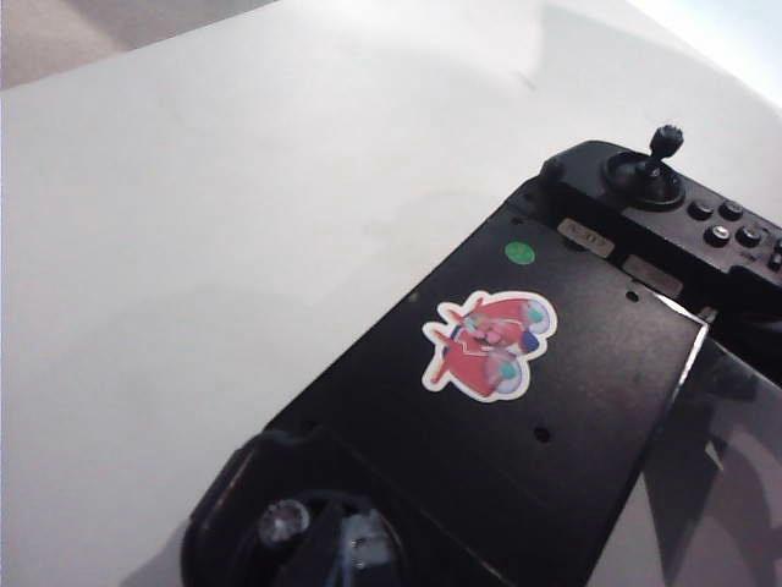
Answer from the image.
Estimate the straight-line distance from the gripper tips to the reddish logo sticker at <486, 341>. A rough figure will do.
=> 0.08 m
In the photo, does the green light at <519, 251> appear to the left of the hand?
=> No
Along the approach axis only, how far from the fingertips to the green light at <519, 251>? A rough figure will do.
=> 0.11 m
